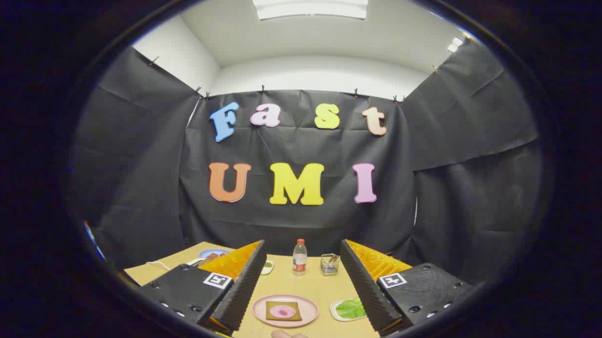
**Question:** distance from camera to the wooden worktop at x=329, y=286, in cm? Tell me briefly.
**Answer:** Around 46.8 centimetres.

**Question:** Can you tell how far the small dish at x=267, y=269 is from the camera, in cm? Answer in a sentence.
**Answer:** The depth is 60.5 centimetres.

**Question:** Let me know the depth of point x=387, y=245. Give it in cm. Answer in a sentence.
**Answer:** Its depth is about 89.2 centimetres.

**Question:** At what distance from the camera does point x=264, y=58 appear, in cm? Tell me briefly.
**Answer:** 167.1 centimetres, roughly.

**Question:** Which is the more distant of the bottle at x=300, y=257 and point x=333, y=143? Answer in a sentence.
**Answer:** That's point x=333, y=143.

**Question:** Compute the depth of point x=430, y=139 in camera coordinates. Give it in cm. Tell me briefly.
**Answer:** Somewhere near 79.5 centimetres.

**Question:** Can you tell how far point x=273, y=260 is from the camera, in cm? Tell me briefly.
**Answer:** 73.3 centimetres.

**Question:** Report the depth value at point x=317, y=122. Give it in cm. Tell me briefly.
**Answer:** 111.7 centimetres or so.

